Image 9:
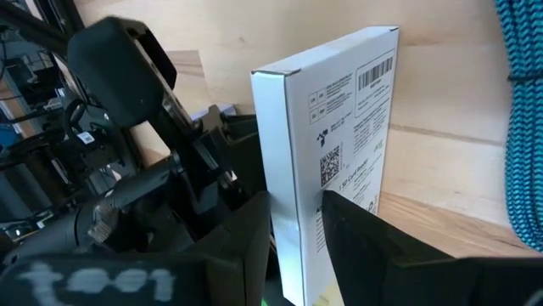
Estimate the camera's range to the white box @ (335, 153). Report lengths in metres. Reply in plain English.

Relative to the camera, the white box @ (335, 153) sits at a depth of 0.109 m.

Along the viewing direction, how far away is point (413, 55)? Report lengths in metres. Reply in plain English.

Along the camera's viewing axis, point (413, 55) is 0.126 m out.

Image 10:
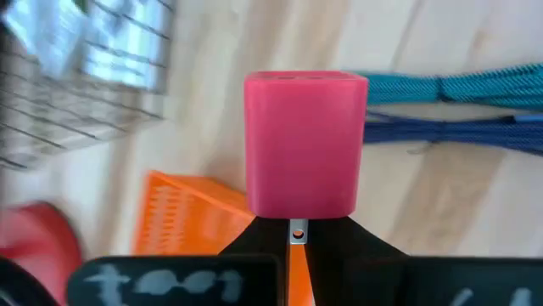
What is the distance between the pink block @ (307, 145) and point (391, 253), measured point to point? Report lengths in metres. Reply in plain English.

Taking depth into account, the pink block @ (307, 145) and point (391, 253) are 0.032 m apart.

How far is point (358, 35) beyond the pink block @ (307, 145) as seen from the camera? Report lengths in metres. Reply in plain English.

The depth of point (358, 35) exceeds that of the pink block @ (307, 145) by 0.137 m.

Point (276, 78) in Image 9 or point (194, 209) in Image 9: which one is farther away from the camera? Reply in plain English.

Between point (276, 78) in Image 9 and point (194, 209) in Image 9, the more distant from the lens is point (194, 209) in Image 9.

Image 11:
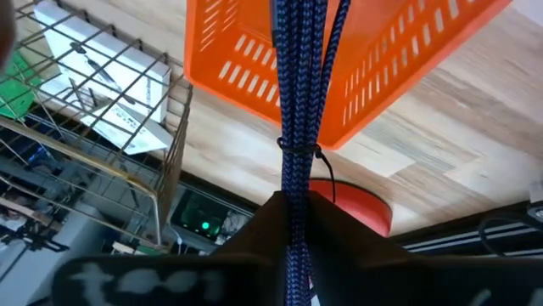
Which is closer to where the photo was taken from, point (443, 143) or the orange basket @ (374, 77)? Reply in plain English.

Of point (443, 143) and the orange basket @ (374, 77), the camera is closer to the orange basket @ (374, 77).

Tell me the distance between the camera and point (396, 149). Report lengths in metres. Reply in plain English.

In camera coordinates, point (396, 149) has a depth of 0.263 m.

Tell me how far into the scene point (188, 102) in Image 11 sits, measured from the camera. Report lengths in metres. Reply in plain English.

By my estimate, point (188, 102) in Image 11 is 0.278 m from the camera.

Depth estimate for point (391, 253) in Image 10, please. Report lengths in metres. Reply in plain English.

The range from the camera to point (391, 253) in Image 10 is 0.061 m.

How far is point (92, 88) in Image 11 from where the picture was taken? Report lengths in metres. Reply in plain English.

The estimated depth of point (92, 88) in Image 11 from the camera is 0.312 m.

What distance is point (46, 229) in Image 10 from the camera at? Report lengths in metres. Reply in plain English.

Point (46, 229) in Image 10 lies at roughly 0.331 m from the camera.

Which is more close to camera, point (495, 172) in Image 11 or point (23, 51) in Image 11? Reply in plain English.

Between point (495, 172) in Image 11 and point (23, 51) in Image 11, the lens is nearest to point (495, 172) in Image 11.

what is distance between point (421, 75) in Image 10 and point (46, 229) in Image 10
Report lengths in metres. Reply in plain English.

Measured point to point, point (421, 75) in Image 10 and point (46, 229) in Image 10 are 0.433 m apart.

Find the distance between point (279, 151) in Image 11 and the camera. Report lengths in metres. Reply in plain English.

Along the camera's viewing axis, point (279, 151) in Image 11 is 0.329 m out.

